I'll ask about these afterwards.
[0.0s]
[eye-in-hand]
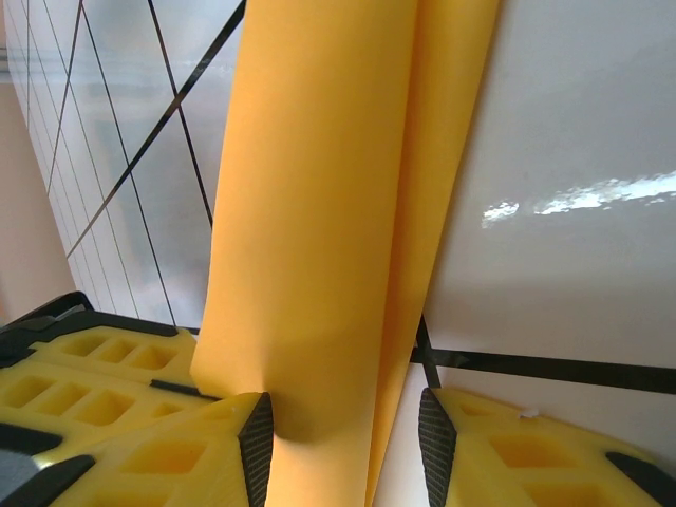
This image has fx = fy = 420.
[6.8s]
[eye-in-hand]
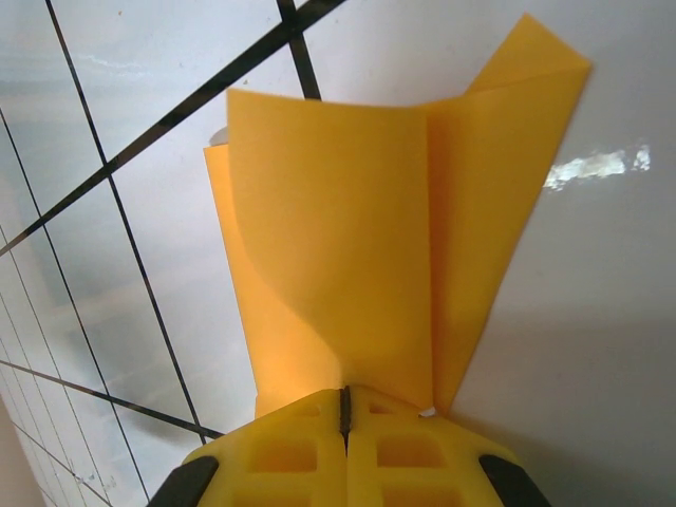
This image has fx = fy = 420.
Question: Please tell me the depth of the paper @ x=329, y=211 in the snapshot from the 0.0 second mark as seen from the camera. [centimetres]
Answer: 8.3 cm

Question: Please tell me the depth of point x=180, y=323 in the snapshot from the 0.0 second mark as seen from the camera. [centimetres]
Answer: 24.4 cm

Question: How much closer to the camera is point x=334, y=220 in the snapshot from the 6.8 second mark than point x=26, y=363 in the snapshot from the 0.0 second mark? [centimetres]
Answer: 3.4 cm

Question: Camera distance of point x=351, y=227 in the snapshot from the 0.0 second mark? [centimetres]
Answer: 8.3 cm

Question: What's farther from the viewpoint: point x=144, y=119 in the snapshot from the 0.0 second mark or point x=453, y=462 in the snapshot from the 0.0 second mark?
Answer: Point x=144, y=119 in the snapshot from the 0.0 second mark

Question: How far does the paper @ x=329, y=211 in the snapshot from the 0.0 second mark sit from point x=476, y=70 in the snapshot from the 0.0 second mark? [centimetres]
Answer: 3.6 cm

